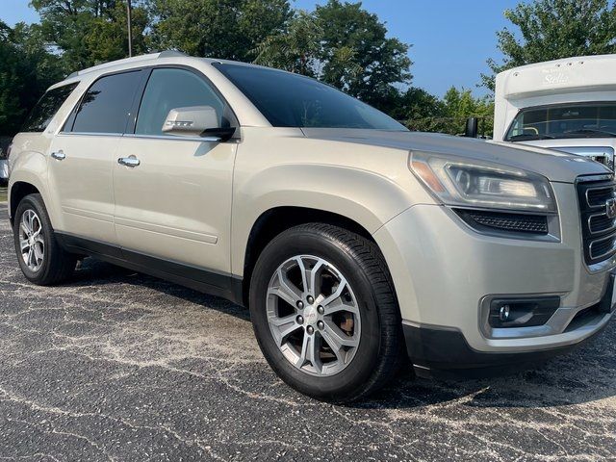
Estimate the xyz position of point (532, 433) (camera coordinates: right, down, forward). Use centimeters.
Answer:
(99, 90, 245)

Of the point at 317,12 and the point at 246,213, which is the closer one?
the point at 246,213

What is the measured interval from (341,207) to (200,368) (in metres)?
1.31

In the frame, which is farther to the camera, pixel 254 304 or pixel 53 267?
pixel 53 267

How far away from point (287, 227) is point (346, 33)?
4334cm

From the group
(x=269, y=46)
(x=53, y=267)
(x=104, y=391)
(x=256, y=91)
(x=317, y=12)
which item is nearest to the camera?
(x=104, y=391)

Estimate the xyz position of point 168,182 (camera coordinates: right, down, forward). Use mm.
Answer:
(-841, -294, 3342)

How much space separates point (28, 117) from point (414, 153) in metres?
4.35

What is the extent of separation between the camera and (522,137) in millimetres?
8055

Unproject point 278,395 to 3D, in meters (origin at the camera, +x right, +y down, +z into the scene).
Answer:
(-0.15, 0.83, 2.79)

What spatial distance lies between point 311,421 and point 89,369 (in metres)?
1.36

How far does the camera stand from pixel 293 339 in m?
2.87

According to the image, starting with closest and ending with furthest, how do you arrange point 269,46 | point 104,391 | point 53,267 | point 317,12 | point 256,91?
point 104,391 < point 256,91 < point 53,267 < point 269,46 < point 317,12

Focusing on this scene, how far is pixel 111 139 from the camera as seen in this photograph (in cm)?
389

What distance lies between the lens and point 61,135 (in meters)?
4.43

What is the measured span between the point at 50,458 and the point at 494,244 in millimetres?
1985

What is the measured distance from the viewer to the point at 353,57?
123ft

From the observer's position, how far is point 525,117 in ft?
27.8

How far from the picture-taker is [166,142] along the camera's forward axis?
135 inches

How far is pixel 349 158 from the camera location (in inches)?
100

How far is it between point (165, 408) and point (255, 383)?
496mm

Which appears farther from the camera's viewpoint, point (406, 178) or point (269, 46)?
point (269, 46)

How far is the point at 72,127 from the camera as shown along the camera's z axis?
4406 millimetres
